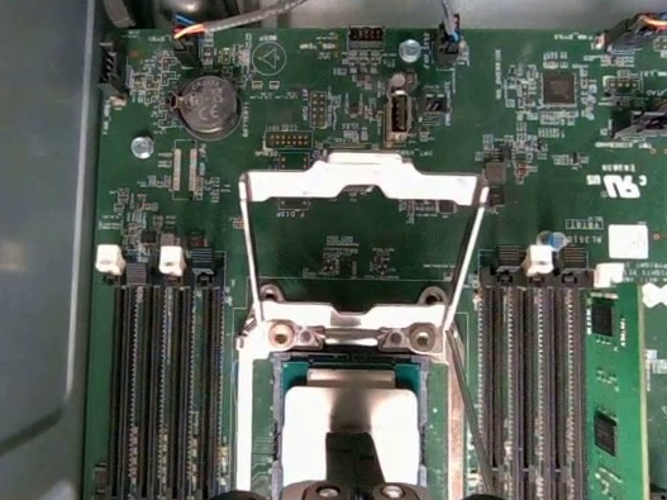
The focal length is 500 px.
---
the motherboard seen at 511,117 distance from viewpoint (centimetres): 17.6
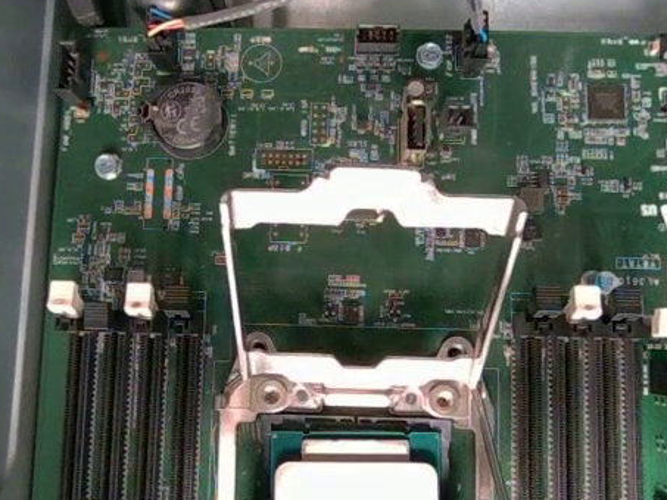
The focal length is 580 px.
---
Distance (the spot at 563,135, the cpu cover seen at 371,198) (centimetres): 8.3
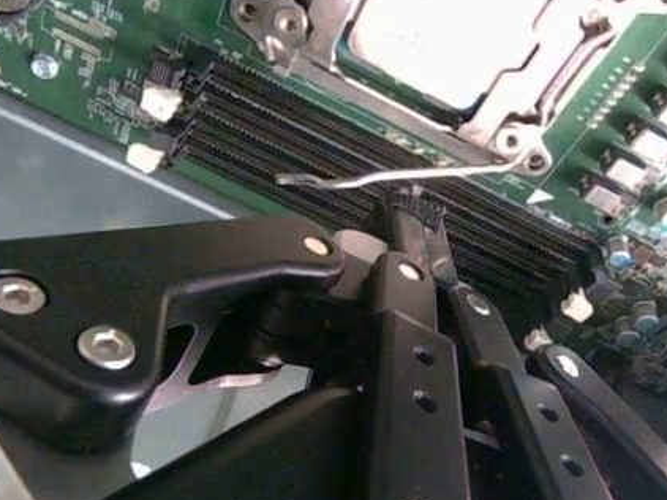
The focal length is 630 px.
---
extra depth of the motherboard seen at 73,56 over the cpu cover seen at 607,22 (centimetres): 3.8
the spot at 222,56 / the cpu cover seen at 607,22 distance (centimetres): 10.5
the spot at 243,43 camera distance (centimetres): 18.1
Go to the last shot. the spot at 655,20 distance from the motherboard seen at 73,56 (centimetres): 16.5
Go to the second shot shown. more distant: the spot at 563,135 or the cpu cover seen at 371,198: spot at 563,135
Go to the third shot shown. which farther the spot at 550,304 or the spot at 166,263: spot at 550,304
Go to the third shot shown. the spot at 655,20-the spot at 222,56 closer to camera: spot at 655,20
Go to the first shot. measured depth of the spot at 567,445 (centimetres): 16.7
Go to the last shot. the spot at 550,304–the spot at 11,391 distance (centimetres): 17.3
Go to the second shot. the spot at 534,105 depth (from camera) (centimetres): 17.4
